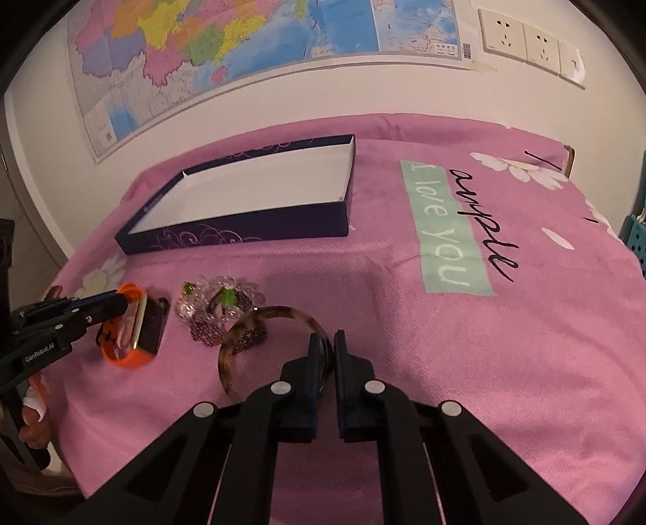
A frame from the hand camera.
Please report the distance between the lens and the spot at pixel (254, 345). A rough figure will do. Use a full sentence.
=> The estimated depth of the spot at pixel (254, 345) from the camera is 5 inches.
For this photo, is the spot at pixel (416, 483) or the spot at pixel (326, 192) closer to the camera? Use a full sentence.
=> When the spot at pixel (416, 483) and the spot at pixel (326, 192) are compared by distance to the camera, the closer is the spot at pixel (416, 483).
Depth of the spot at pixel (462, 145) from the viewer? A rough figure will do. Use a full sentence.
=> The depth of the spot at pixel (462, 145) is 12 inches.
